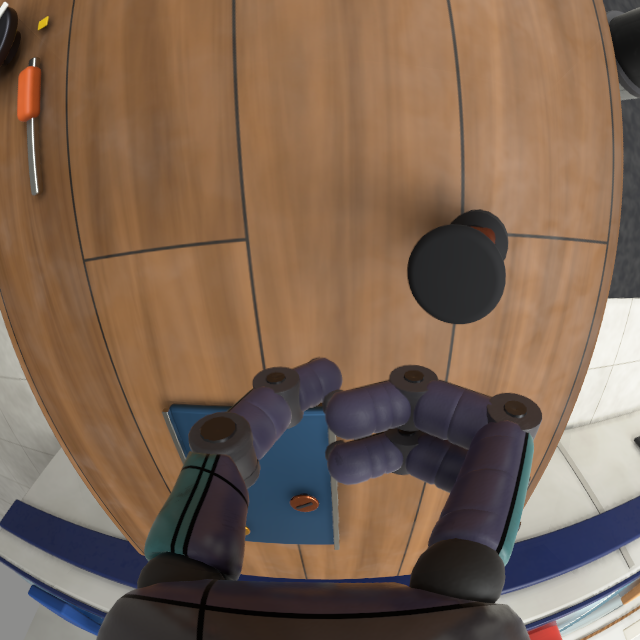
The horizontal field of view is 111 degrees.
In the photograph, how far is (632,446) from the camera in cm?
104.7

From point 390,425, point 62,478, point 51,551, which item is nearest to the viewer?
point 390,425

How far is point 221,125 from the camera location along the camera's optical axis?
0.18 meters

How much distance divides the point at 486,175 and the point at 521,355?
14.4 cm

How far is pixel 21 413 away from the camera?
1420 mm

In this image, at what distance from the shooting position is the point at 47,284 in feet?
0.73

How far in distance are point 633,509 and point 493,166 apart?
1535 millimetres

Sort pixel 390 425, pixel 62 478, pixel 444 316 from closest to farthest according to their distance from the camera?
pixel 390 425, pixel 444 316, pixel 62 478

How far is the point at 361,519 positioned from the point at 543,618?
958mm

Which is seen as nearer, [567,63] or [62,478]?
[567,63]

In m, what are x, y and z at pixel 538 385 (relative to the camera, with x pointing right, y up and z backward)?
(0.193, -0.058, -0.246)

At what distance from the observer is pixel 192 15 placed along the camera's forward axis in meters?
0.14

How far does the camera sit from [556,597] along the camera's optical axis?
590 mm

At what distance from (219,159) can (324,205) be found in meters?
0.07

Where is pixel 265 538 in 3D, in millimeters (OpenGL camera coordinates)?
(-65, -260, -332)

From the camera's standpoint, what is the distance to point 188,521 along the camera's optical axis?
0.04 metres

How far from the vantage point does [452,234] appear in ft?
0.33

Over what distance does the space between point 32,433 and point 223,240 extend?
2.34 m

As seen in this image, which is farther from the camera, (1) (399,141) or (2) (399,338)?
(2) (399,338)

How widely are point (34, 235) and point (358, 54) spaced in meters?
0.29

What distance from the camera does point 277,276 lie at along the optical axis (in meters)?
0.22

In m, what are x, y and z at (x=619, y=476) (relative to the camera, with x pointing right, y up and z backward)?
(1.338, -0.699, -0.930)
